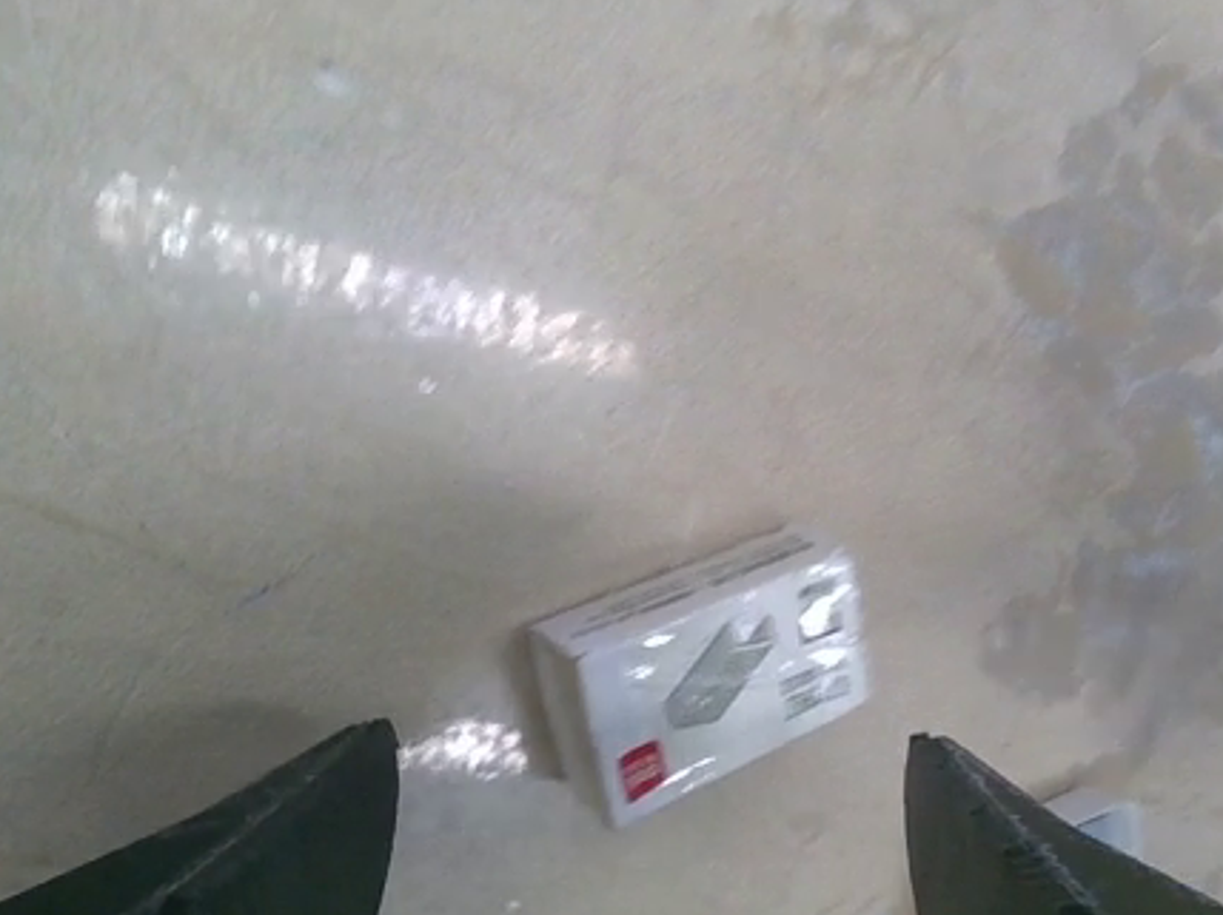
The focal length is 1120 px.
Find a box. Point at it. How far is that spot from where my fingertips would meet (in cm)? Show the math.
Where the fingertips would meet: at (649, 757), depth ≈ 14.8 cm
Box: at (682, 676), depth ≈ 17.9 cm
Forward = object depth - fingertip depth = 17.9 - 14.8 = 3.1 cm
Right of the fingertips ≈ 0.4 cm
Down from the fingertips ≈ -0.8 cm
Straight-line distance = sqrt(forward^2 + right^2 + down^2) = sqrt(3.1^2 + 0.4^2 + (-0.8)^2) = 3.2 cm
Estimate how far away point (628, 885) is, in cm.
20.0
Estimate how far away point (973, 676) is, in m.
0.242
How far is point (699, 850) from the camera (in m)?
0.207
